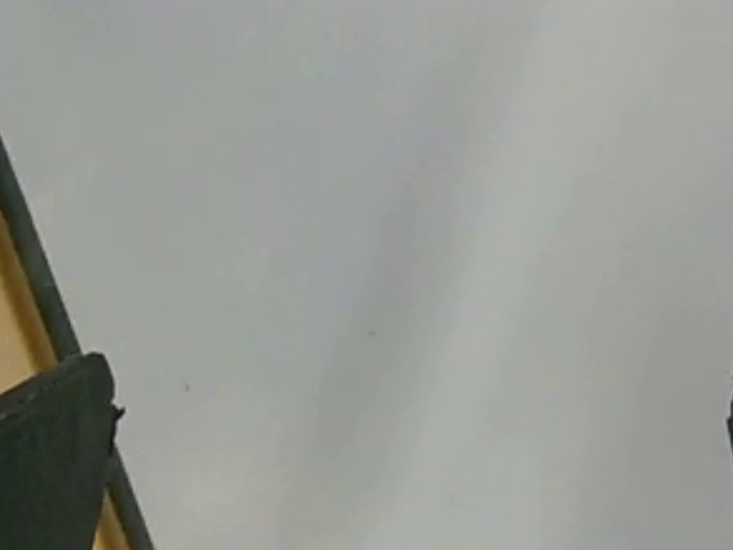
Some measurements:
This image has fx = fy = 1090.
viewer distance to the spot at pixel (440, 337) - 33 cm
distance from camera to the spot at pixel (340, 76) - 33 cm
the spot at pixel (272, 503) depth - 32 cm
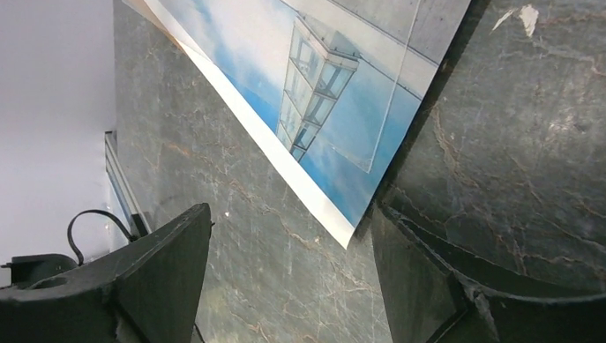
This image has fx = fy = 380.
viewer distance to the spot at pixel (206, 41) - 25 cm
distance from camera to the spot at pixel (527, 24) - 10 cm
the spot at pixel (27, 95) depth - 55 cm
